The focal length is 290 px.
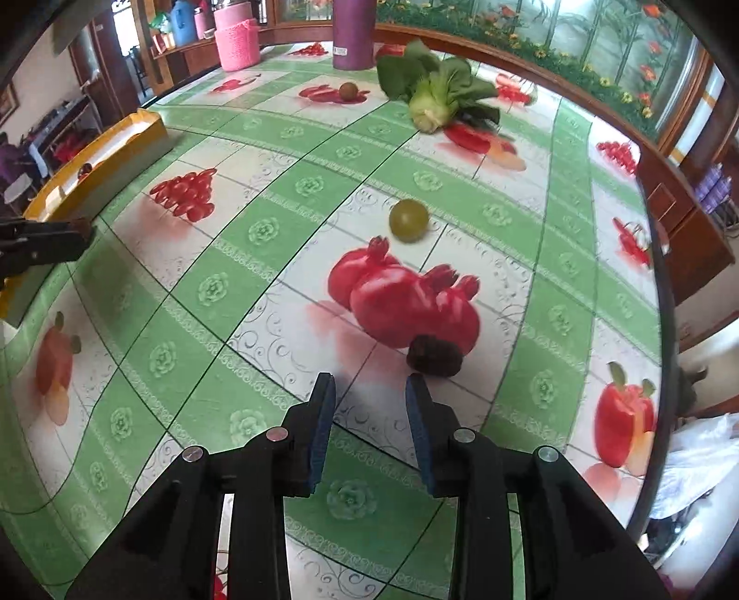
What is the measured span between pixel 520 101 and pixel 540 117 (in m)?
0.04

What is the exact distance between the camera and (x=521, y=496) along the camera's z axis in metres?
0.06

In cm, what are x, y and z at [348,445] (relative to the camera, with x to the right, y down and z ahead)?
(-0.9, 6.3, 11.9)

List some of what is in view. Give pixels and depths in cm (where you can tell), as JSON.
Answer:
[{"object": "pink knitted-sleeve jar", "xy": [238, 39]}, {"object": "green grape", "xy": [408, 219], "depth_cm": 15.5}, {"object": "printed pomegranate", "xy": [407, 304], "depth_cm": 15.1}, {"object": "purple flask", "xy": [353, 33]}, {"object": "bok choy", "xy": [434, 94], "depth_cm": 20.6}, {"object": "dark wrinkled fruit", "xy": [434, 354], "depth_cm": 13.2}]

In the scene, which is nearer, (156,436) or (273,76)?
(156,436)

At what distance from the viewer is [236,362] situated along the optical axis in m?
0.13

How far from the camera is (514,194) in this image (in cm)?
19.9

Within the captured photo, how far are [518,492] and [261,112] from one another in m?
0.37

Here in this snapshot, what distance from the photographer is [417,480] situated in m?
0.11

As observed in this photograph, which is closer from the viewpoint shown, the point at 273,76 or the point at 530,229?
the point at 530,229

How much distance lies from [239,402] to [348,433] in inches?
2.16

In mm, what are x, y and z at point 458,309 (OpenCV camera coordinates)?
(50, 0, 151)

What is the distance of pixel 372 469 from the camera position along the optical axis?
0.374 feet

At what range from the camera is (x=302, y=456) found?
72 mm

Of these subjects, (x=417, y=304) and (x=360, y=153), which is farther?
(x=360, y=153)

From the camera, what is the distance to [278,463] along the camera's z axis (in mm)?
69

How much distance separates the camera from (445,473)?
0.07 metres

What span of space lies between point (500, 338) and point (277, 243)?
0.463 feet
